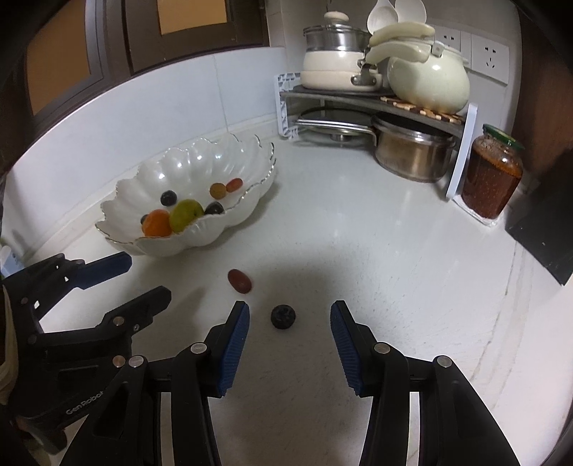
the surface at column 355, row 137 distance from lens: 20 inches
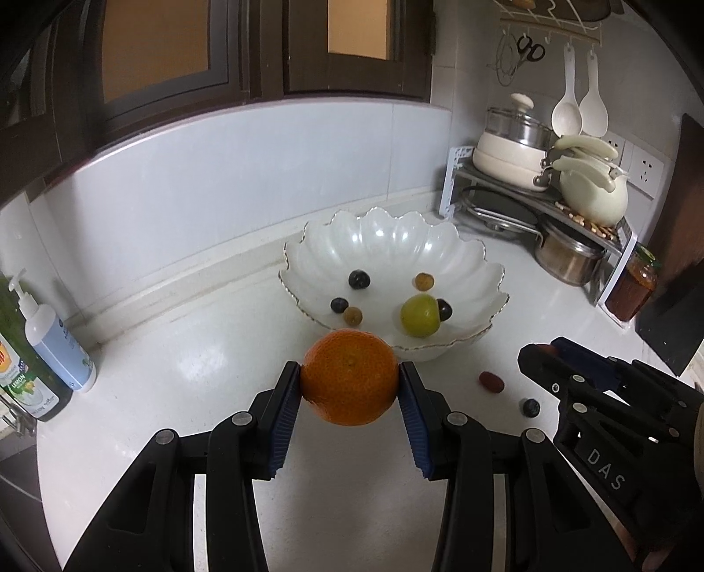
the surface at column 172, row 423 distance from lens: 9 inches
